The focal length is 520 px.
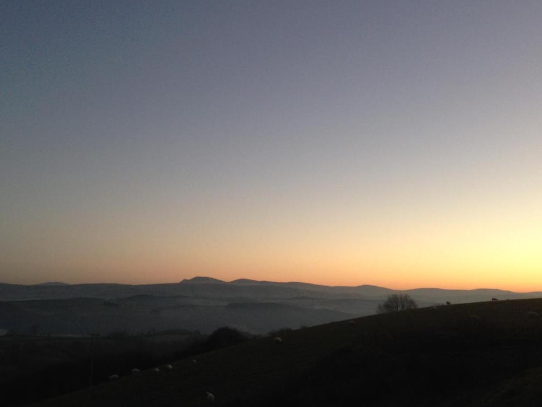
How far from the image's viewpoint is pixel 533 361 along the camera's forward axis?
13881mm

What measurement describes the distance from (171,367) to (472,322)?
47.6ft

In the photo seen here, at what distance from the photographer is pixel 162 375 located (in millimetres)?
24460

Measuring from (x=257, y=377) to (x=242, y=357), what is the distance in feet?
16.7

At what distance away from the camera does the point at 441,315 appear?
26716mm

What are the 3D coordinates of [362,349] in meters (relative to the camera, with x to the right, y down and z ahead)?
(3.09, 4.96, 17.64)

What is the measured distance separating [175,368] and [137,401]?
579 cm

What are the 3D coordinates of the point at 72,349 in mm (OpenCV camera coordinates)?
(-21273, 15601, 54402)

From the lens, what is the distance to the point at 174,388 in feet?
70.6

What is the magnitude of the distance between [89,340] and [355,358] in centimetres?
6157

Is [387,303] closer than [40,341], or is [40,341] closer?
[387,303]

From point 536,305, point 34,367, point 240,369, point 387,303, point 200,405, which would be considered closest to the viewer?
point 200,405

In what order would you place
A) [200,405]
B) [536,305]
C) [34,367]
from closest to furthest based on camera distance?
[200,405] → [536,305] → [34,367]

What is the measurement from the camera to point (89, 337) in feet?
256

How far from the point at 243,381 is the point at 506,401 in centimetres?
1218

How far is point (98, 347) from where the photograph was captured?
51455 mm

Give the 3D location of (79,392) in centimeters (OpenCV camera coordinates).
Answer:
(-913, 901, 2426)

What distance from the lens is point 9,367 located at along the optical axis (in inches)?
1776

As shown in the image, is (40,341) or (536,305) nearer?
(536,305)

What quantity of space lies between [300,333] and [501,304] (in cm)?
1116

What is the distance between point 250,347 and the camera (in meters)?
27.8

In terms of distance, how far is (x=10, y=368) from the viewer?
43.5m

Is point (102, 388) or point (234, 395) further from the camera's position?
point (102, 388)
